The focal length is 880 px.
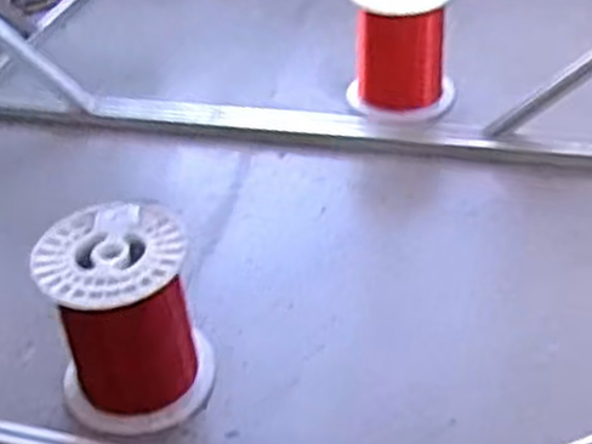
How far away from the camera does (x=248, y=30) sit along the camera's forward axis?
6.662 feet

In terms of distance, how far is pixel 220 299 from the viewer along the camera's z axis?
134.9cm

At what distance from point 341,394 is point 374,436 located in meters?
0.072

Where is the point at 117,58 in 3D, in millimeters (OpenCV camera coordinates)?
(-390, -354, 1905)

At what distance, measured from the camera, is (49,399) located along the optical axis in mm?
1220

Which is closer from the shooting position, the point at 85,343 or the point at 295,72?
the point at 85,343

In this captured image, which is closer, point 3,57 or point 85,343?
point 85,343

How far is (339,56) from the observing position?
1887 mm

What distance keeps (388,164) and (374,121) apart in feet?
0.463

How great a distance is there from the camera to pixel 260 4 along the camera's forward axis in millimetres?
2143

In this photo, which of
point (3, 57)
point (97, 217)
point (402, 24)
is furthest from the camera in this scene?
point (3, 57)

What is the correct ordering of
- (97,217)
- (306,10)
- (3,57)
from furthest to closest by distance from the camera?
(306,10) > (3,57) > (97,217)

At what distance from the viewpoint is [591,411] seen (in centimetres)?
115.8

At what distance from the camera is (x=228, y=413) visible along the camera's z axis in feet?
3.797

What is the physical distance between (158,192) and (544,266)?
2.236 feet

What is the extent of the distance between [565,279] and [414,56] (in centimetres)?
55.7

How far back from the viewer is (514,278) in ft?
4.531

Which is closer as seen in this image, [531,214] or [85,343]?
[85,343]

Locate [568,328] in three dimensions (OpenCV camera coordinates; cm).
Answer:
(39.2, 15.4, 128.8)

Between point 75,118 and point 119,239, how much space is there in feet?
2.479

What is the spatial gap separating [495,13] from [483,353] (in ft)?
2.390

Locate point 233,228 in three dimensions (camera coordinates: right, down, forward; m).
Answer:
(-0.107, 0.012, 1.491)

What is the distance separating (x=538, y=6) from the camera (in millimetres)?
1715
